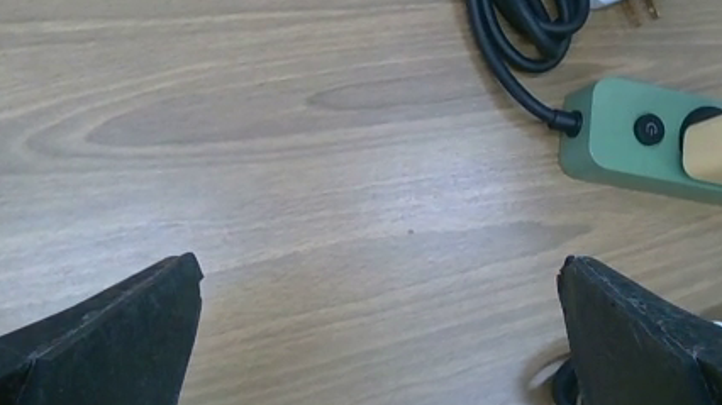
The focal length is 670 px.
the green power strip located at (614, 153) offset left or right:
10 centimetres to the right.
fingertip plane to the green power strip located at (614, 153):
13 centimetres.
